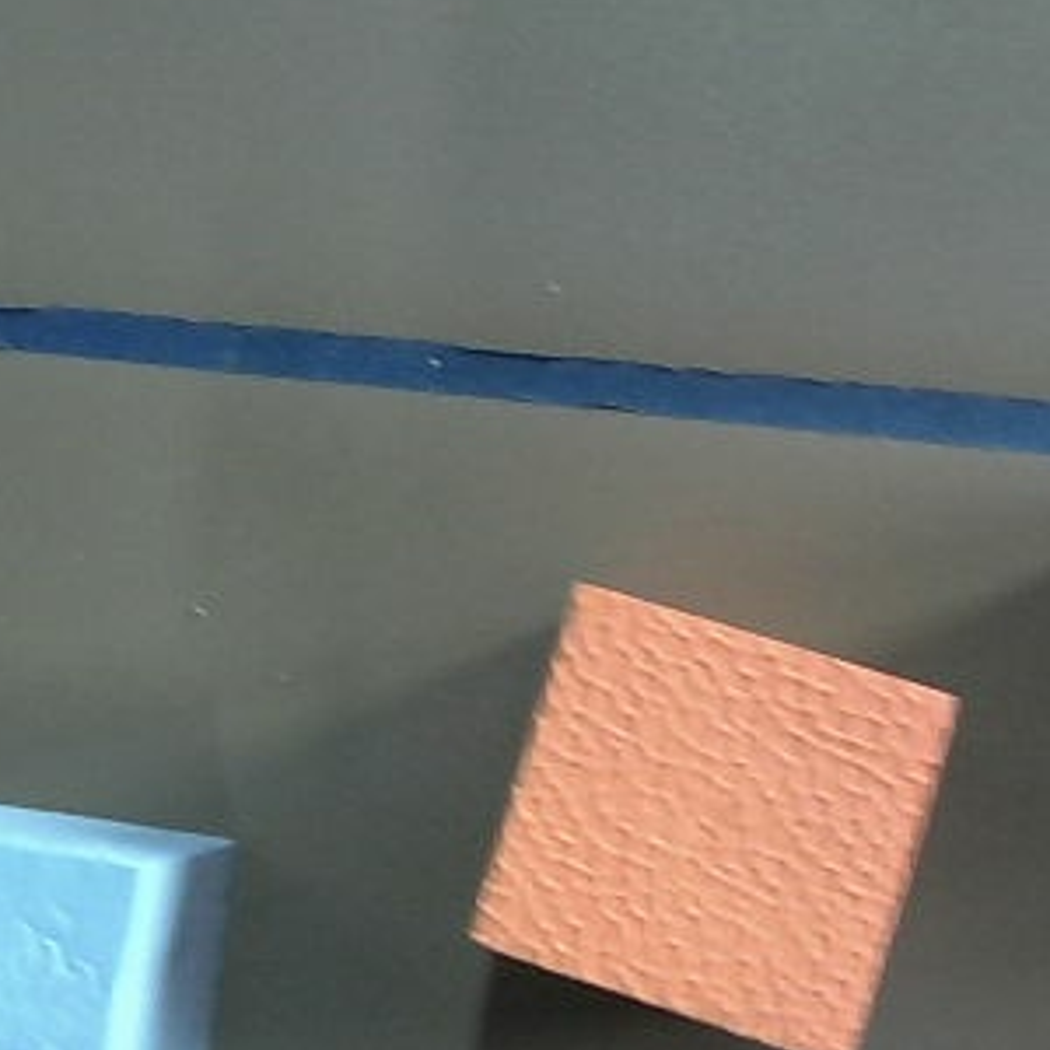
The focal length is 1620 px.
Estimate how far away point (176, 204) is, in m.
0.324
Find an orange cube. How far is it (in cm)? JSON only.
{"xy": [722, 792], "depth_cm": 25.0}
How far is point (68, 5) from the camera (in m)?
0.328
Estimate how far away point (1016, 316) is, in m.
0.304
